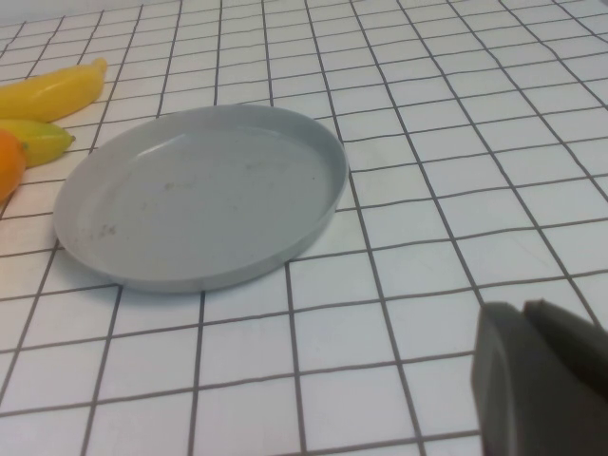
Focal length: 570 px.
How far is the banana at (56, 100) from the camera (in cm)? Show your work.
Actual size: about 3.7 cm
Opposite edges: (48, 73), (61, 117)
Size in the image = sqrt((61 - 48)^2 + (117 - 73)^2) = 46 px
Distance from the camera = focal length * actual size / size in the image = 570 * 3.7 / 46 = 45.8 cm
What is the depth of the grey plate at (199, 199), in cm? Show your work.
Actual size: about 18.7 cm
Opposite edges: (55, 227), (347, 172)
Size in the image = sqrt((347 - 55)^2 + (227 - 172)^2) = 297 px
Distance from the camera = focal length * actual size / size in the image = 570 * 18.7 / 297 = 35.9 cm
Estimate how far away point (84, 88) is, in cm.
50.2
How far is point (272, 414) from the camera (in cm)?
26.1
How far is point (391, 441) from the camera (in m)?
0.245
